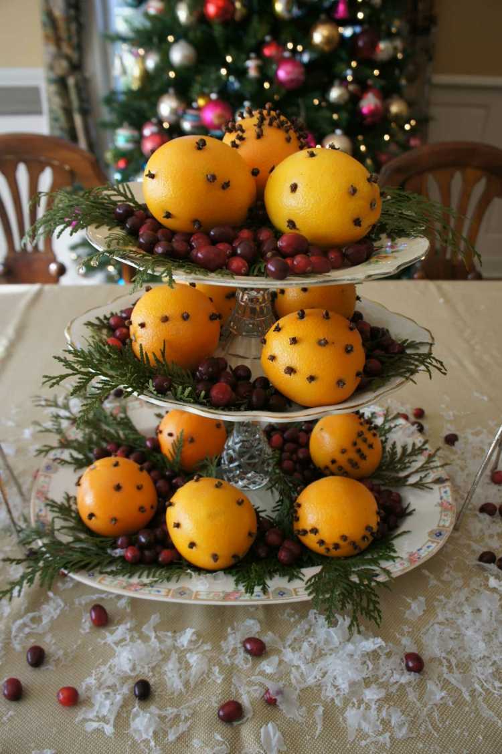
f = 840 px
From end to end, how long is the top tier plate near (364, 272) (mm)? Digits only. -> 222
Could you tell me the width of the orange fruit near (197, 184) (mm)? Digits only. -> 77
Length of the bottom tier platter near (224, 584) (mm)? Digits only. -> 341
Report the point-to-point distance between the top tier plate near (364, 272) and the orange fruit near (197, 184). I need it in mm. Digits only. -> 130
